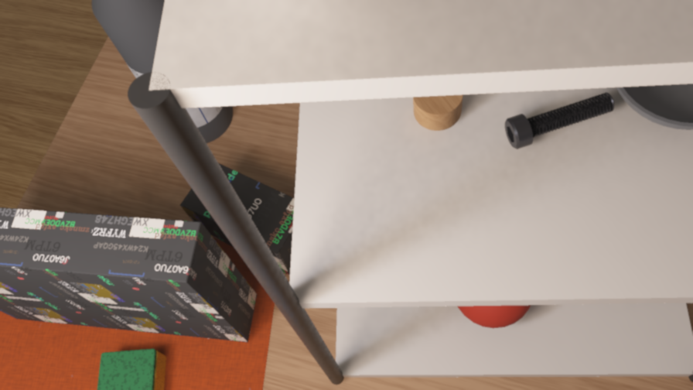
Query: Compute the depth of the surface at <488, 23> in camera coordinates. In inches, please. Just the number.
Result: 9.3
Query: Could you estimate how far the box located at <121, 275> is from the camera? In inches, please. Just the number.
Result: 22.5
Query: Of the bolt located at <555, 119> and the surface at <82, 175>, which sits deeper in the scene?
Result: surface at <82, 175>
